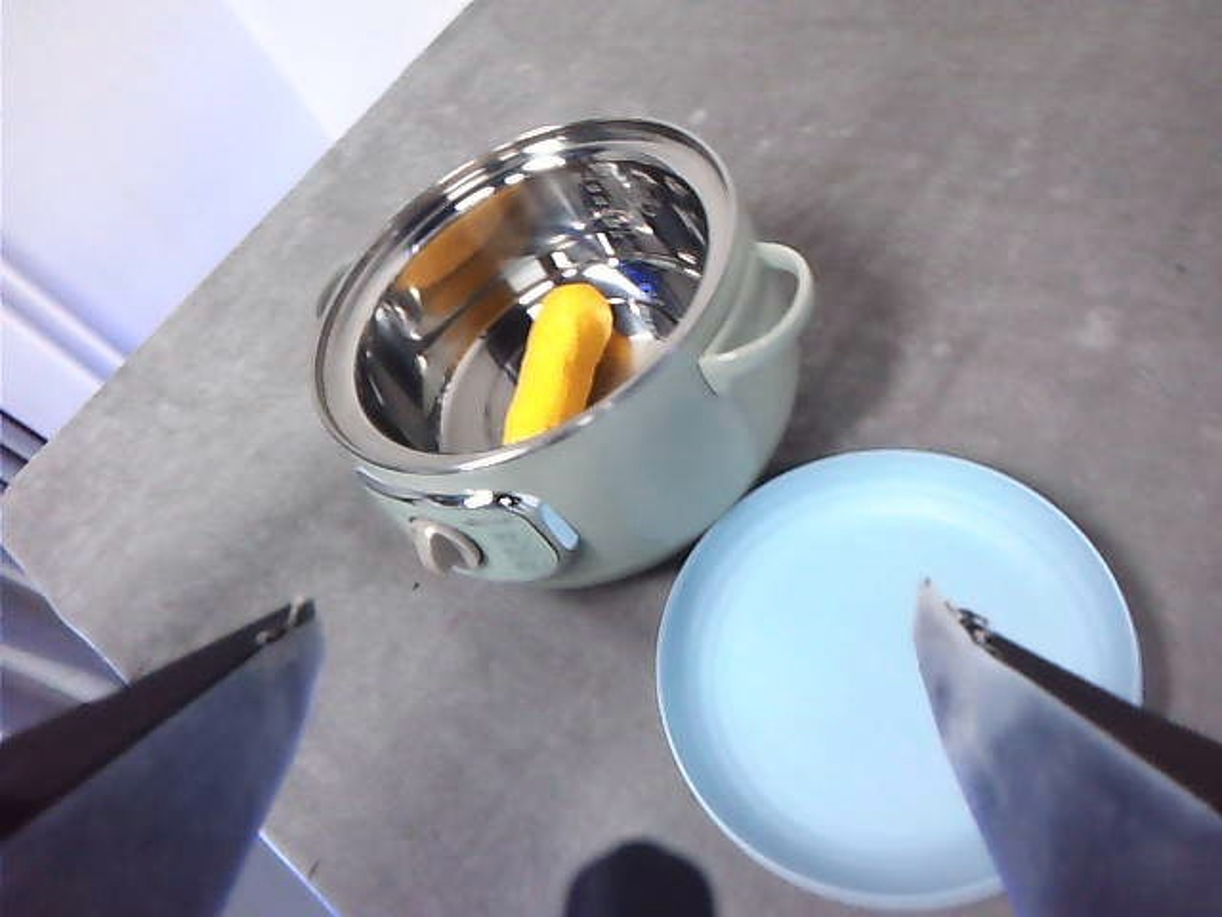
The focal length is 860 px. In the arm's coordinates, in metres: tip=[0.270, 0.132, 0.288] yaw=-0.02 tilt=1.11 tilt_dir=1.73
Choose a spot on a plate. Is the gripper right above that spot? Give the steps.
Plate: pixel (900, 669)
Going straight down, the gripper lands: below the image
Gap right in the image ≈ 0.040 m
Gap up in the image ≈ 0.112 m
Image right, in the arm's axes = (cos(yaw), sin(yaw)) = (cos(-0.02), sin(-0.02)) = (1.000, -0.020)
Image up, in the arm's axes = (-sin(yaw), cos(yaw)) = (0.020, 1.000)
Move = gap right × image right + gap up × image up = 0.040 × (1.000, -0.020) + 0.112 × (0.020, 1.000) = (0.042, 0.111) m
New position = tip + move = (0.270, 0.132) + (0.042, 0.111) = (0.312, 0.243) m
Distance to move = √(0.042² + 0.111²) = 0.119 m
Lined up (within 0.02 m)? 0.119 ≥ 0.02, so no
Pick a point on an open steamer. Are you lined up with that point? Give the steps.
Open steamer: pixel (640, 469)
Going straight down, the gripper lands: below the image
Gap right in the image ≈ -0.054 m
Gap up in the image ≈ 0.183 m
Image right, in the arm's axes = (cos(yaw), sin(yaw)) = (cos(-0.02), sin(-0.02)) = (1.000, -0.020)
Image up, in the arm's axes = (-sin(yaw), cos(yaw)) = (0.020, 1.000)
Move = gap right × image right + gap up × image up = -0.054 × (1.000, -0.020) + 0.183 × (0.020, 1.000) = (-0.050, 0.184) m
New position = tip + move = (0.270, 0.132) + (-0.050, 0.184) = (0.220, 0.316) m
Distance to move = √((-0.050)² + 0.184²) = 0.191 m
Lined up (within 0.02 m)? 0.191 ≥ 0.02, so no
